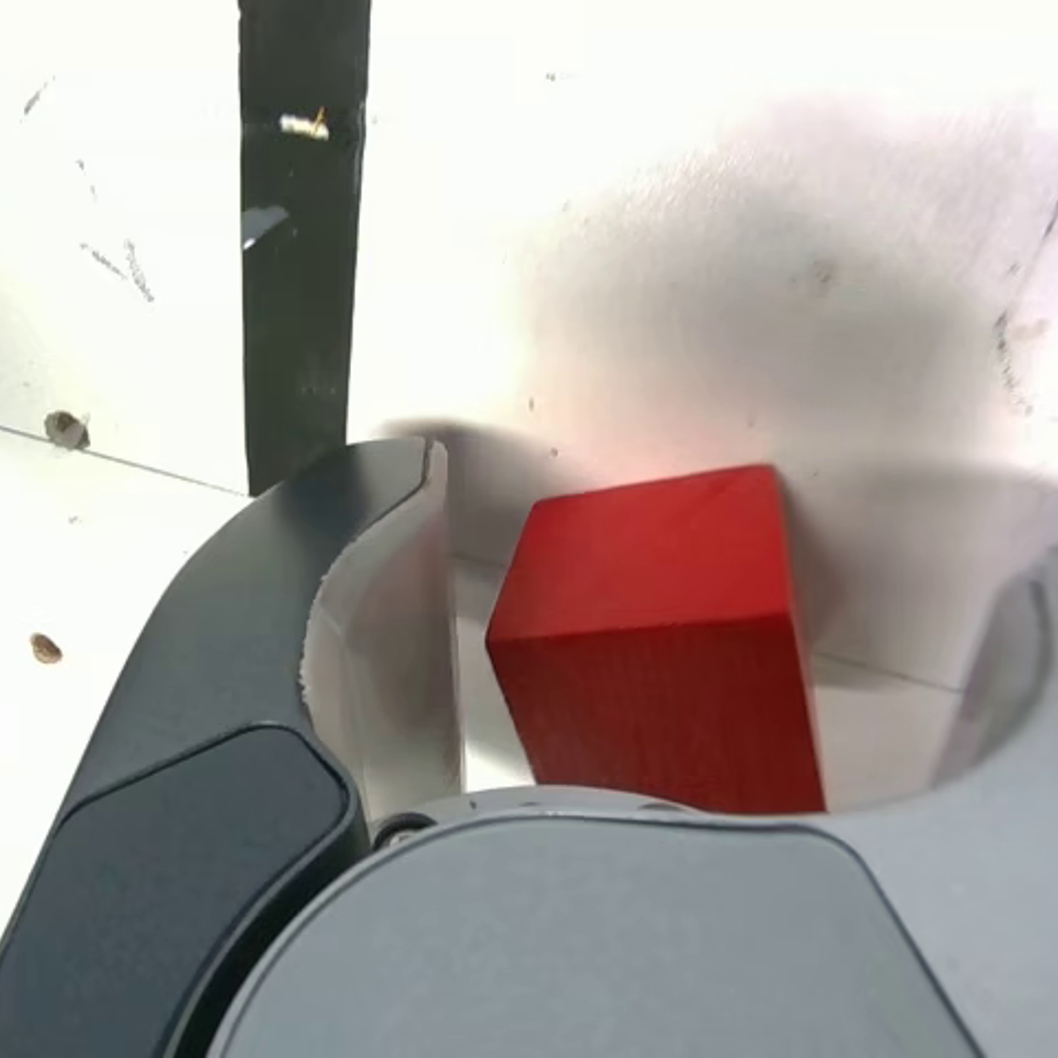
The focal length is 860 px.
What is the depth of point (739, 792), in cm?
12.1
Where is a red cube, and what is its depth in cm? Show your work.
Position in the image: (664, 640)
Edge pixels: (497, 677), (798, 636)
Apparent span = √((798 − 497)² + (677 − 636)²) = 304 px
Real span ≈ 4.0 cm
Distance from the camera = focal length × real span ÷ apparent span = 860 × 4.0 ÷ 304 = 11.3 cm
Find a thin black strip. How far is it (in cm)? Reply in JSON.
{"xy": [303, 245], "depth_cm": 13.8}
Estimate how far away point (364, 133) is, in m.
0.13
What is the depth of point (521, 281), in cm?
13.1
